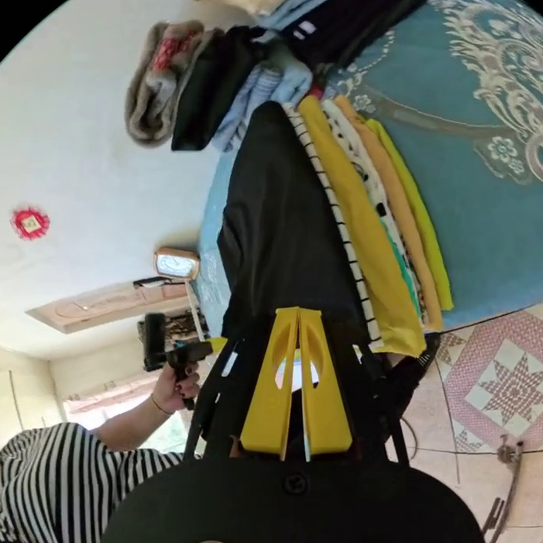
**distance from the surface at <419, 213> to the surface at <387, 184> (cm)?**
Roughly 6.4 cm.

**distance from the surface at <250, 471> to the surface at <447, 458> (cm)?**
Roughly 135.0 cm.

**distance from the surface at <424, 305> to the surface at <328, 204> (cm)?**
Roughly 19.2 cm.

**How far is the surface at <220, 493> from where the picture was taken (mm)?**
That's 33 mm.

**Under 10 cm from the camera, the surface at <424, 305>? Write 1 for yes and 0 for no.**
0

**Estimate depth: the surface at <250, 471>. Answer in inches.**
Depth: 1.5 in.

